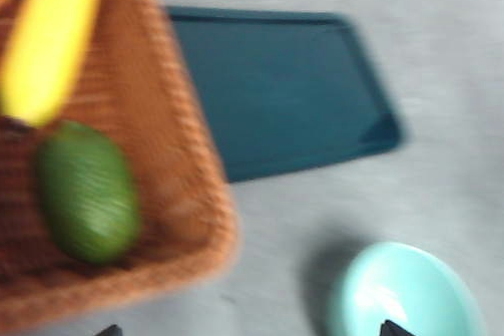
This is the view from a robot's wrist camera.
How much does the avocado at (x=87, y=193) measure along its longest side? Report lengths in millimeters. 90 mm
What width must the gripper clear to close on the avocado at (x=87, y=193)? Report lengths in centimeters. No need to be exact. 5 cm
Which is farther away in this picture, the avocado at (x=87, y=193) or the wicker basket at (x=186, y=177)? the wicker basket
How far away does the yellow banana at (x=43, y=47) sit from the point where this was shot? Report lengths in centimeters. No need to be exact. 28 cm
